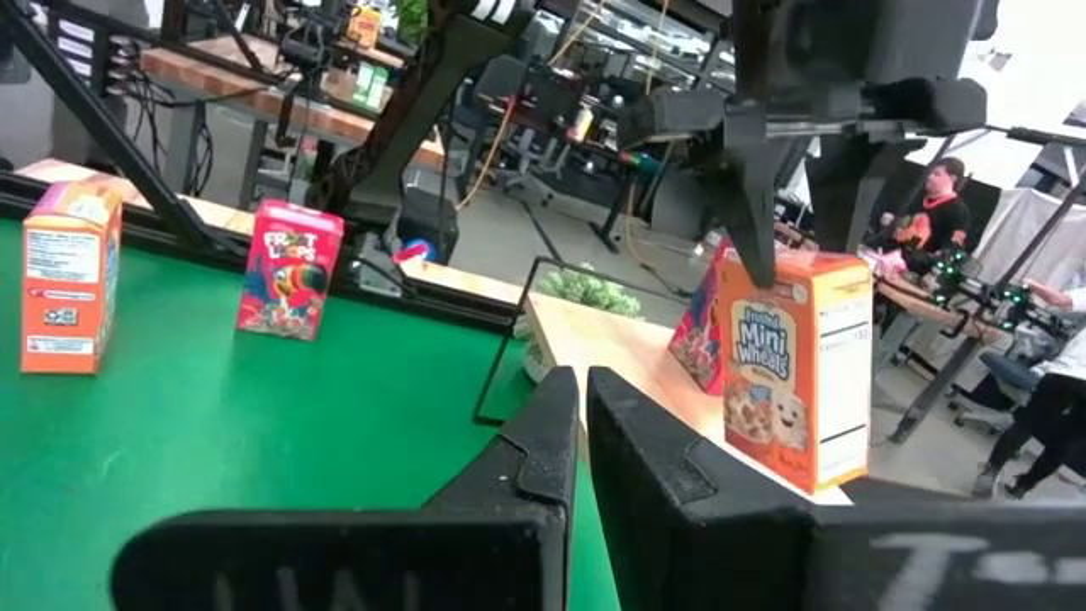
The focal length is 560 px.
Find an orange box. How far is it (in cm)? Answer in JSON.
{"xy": [73, 221], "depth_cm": 36.2}
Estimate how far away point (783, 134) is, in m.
0.279
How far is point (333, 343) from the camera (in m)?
0.566
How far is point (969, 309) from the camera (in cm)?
286.1
